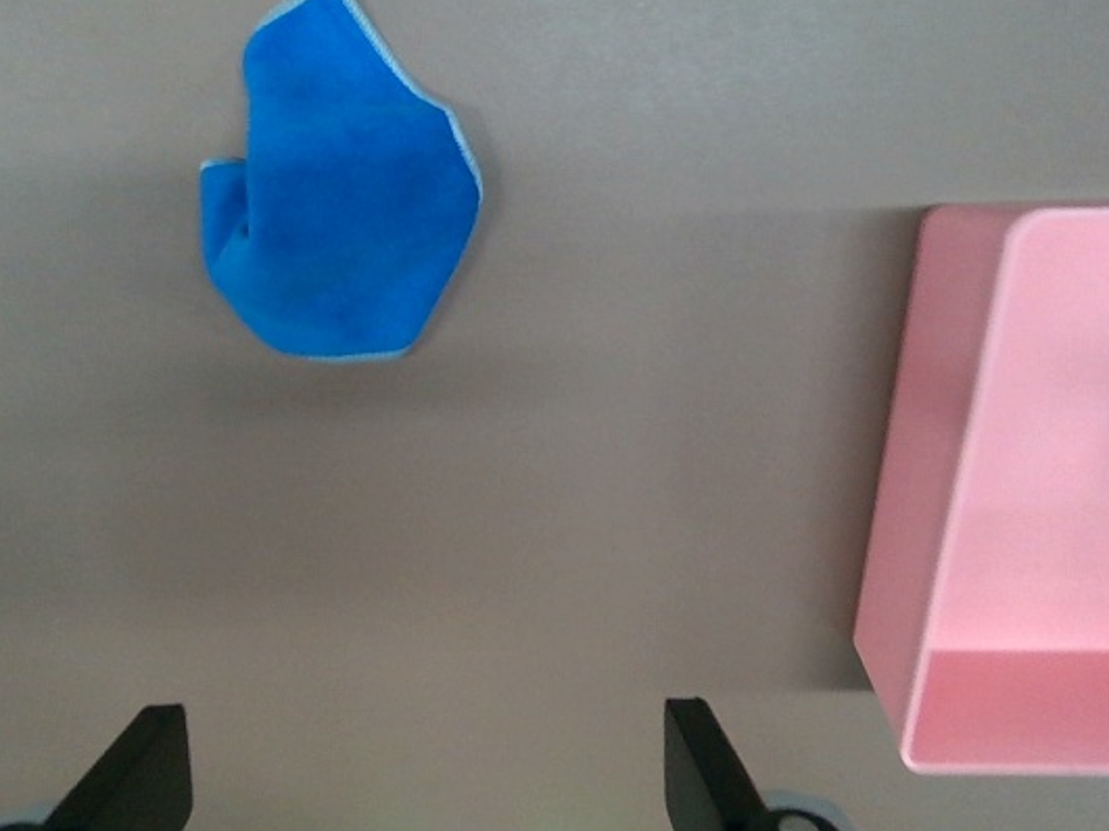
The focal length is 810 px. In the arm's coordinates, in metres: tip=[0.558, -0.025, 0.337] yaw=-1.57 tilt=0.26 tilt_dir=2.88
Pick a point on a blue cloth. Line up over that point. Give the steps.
Blue cloth: pixel (337, 232)
Where the gripper would land: (497, 316)
Gap right in the picture ≈ -0.085 m
Gap up in the picture ≈ 0.053 m
Picture right, in the arm's axes = (cos(yaw), sin(yaw)) = (cos(-1.57), sin(-1.57)) = (0.001, -1.000)
Picture up, in the arm's axes = (-sin(yaw), cos(yaw)) = (1.000, 0.001)
Move = gap right * picture right + gap up * picture up = -0.085 * (0.001, -1.000) + 0.053 * (1.000, 0.001) = (0.053, 0.085) m
New position = tip + move = (0.558, -0.025) + (0.053, 0.085) = (0.611, 0.060) m
Length of the move = sqrt(0.053^2 + 0.085^2) = 0.100 m
Already lined up (within 0.02 m)? 0.100 >= 0.02, so no
